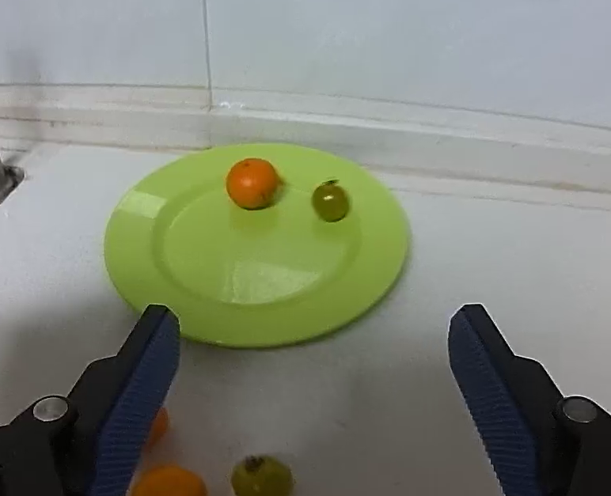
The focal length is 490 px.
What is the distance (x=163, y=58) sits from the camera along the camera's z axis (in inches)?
16.41

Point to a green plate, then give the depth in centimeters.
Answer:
(197, 301), 31.1 centimeters

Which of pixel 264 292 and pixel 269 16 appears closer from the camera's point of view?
pixel 264 292

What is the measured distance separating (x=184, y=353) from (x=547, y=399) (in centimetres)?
24.4

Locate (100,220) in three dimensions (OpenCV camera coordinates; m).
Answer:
(-0.171, -0.019, 0.382)

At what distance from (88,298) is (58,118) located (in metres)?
0.250

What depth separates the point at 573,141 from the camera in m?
0.402

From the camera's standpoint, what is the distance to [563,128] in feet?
1.308

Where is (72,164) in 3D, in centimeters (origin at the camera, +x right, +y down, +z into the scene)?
(-23.5, -7.7, 44.6)

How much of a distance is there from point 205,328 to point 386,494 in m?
0.140

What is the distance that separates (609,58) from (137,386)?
0.438 metres

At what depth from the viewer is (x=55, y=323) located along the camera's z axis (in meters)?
0.300

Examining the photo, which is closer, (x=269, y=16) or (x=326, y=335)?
(x=326, y=335)

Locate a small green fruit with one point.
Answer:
(329, 202)

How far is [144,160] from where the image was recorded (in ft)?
1.484

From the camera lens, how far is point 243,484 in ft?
0.679

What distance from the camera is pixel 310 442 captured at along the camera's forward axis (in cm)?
24.8

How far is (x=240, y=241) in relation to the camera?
0.360m
